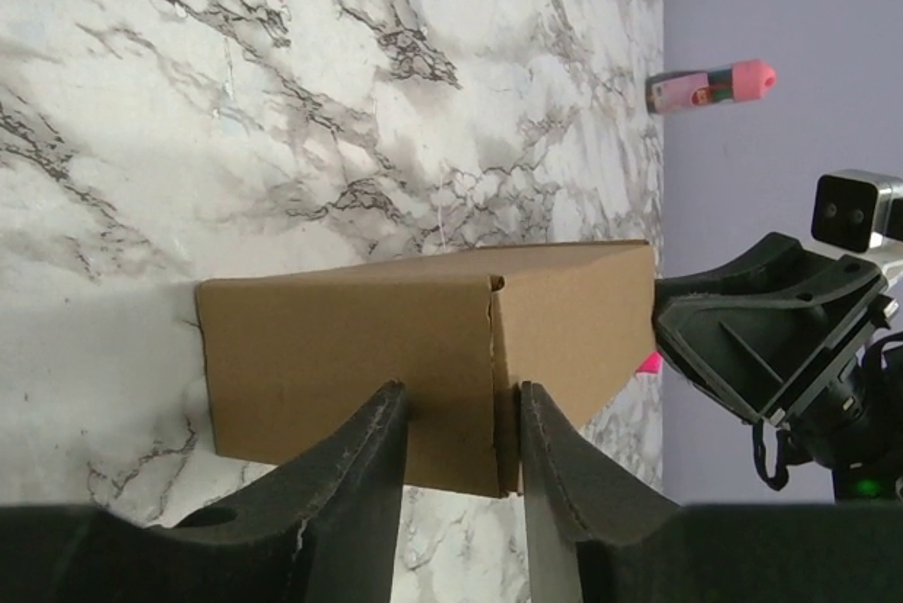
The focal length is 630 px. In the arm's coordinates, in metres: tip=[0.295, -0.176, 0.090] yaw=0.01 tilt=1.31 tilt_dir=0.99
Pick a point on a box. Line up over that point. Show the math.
Box: at (474, 321)
Going straight down, the gripper lands at: (456, 395)
Error right in the image ~ -0.008 m (measured in the arm's xy plane; from this camera angle, the point appears right of the landing spot)
Error up in the image ~ 0.016 m
Image right, in the arm's axes = (cos(yaw), sin(yaw)) = (cos(0.01), sin(0.01)) = (1.000, 0.010)
Image up, in the arm's axes = (-sin(yaw), cos(yaw)) = (-0.010, 1.000)
Move = error right * image right + error up * image up = -0.008 * (1.000, 0.010) + 0.016 * (-0.010, 1.000) = (-0.008, 0.016) m
Target = tip + move = (0.295, -0.176) + (-0.008, 0.016) = (0.287, -0.160) m
Distance to move = sqrt((-0.008)**2 + 0.016**2) = 0.018 m
Already lined up (within 0.02 m)? 0.018 < 0.02, so yes
